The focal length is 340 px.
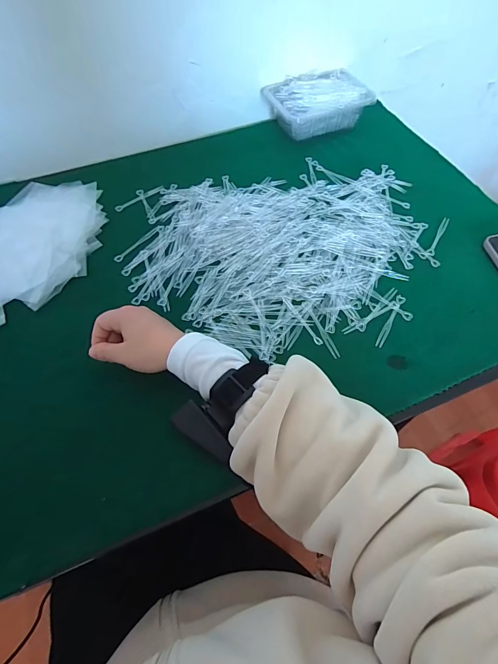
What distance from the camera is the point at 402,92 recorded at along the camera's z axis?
726mm

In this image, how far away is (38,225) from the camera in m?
0.531

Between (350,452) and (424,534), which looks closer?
(424,534)

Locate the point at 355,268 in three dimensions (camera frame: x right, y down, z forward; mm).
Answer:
(149, -88, 468)

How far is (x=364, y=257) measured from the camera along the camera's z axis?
47.6cm

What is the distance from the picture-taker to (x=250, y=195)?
55.2 centimetres

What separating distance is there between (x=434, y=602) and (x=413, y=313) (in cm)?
31.5

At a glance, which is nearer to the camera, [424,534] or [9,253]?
[424,534]

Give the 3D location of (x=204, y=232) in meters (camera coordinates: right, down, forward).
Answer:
(-0.064, -0.148, 0.517)

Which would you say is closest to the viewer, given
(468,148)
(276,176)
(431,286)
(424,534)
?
(424,534)

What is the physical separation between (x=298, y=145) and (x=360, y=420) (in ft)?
1.748

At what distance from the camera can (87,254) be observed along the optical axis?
20.03 inches

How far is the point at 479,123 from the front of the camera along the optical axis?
0.844 metres

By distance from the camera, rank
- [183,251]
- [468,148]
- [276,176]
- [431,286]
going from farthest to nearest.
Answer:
[468,148]
[276,176]
[183,251]
[431,286]

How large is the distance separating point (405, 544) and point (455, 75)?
95.0 cm

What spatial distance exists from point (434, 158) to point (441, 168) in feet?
0.114

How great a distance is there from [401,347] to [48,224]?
52.5 centimetres

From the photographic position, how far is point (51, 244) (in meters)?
0.507

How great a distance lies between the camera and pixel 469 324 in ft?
1.371

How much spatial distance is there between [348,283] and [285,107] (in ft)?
1.197

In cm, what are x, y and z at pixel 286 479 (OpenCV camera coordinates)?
(3.3, 12.6, 29.4)

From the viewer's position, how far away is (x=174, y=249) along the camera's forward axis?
1.688 ft

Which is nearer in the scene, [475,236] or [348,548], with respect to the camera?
[348,548]
